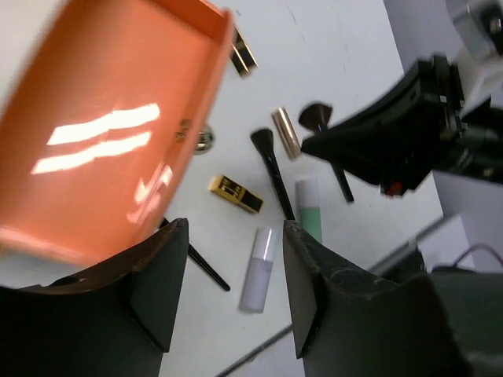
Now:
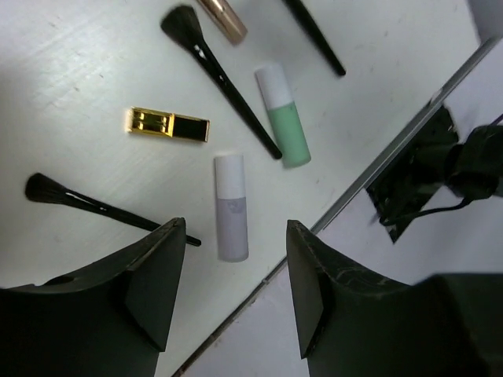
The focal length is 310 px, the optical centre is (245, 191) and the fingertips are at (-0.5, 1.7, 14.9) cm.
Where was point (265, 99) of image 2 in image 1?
[300, 200]
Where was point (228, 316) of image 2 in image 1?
[233, 366]
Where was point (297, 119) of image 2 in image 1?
[319, 219]
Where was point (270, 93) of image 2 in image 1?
[305, 196]
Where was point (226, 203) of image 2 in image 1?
[259, 262]
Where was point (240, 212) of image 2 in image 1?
[267, 272]
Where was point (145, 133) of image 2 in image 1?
[222, 194]
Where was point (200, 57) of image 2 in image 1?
[268, 160]
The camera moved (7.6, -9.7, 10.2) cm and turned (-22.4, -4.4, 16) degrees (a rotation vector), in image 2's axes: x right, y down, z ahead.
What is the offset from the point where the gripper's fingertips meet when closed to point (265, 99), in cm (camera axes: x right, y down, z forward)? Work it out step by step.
In image 1: (300, 200)
Lens distortion: small
Without the rotation = (300, 200) rotated by (22.4, 4.4, -16) degrees = (313, 53)
Parallax in x = 313 - 265 = 48 px
Pixels from centre = 313 - 245 = 68 px
Depth = (focal length × move right - pixels from centre × move ahead) / parallax = (310 × 7.6 - 68 × 10.2) / 48 = (2356 - 693.6) / 48 = 1662.4 / 48 = 34.6 cm
Right of the camera = (x - centre x) × depth / focal length = (265 - 245) × 34.6 / 310 = 2.2 cm
Down from the camera = (y - centre y) × depth / focal length = (99 - 191) × 34.6 / 310 = -10.3 cm
From the fingertips = (right, down, depth) - fingertips = (2.2, -10.3, 34.6) - (-0.5, 1.7, 14.9) = (2.7, -12.0, 19.7) cm
Would closing now pinch that exact spot? no
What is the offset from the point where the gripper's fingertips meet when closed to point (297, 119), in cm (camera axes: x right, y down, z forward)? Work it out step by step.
In image 1: (319, 219)
Lens distortion: small
Without the rotation = (319, 219) rotated by (22.4, 4.4, -16) degrees = (337, 68)
Parallax in y = 68 - 119 = -51 px
Pixels from centre = 68 - 191 = -123 px
Depth = (focal length × move down - pixels from centre × move ahead) / parallax = (310 × (-9.7) - (-123) × 10.2) / (-51) = (-3007 - (-1254.6)) / (-51) = -1752.4 / (-51) = 34.4 cm
Right of the camera = (x - centre x) × depth / focal length = (297 - 245) × 34.4 / 310 = 5.8 cm
Down from the camera = (y - centre y) × depth / focal length = (119 - 191) × 34.4 / 310 = -8.0 cm
From the fingertips = (right, down, depth) - fingertips = (5.8, -8.0, 34.4) - (-0.5, 1.7, 14.9) = (6.3, -9.7, 19.5) cm
Would closing now pinch that exact spot? no
